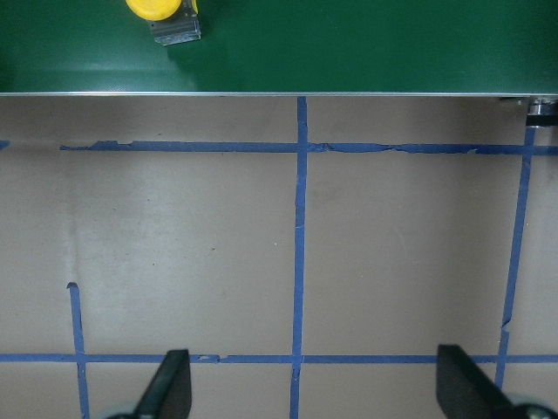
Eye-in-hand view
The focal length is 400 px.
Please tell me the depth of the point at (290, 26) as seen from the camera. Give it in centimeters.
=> The camera is 33 cm from the point at (290, 26).
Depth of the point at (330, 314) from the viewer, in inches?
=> Close to 18 in.
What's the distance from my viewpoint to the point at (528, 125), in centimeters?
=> Depth: 38 cm.
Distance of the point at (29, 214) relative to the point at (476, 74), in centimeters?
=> roughly 46 cm
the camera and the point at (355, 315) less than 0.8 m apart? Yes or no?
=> yes
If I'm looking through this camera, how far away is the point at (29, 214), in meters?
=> Depth: 0.43 m.
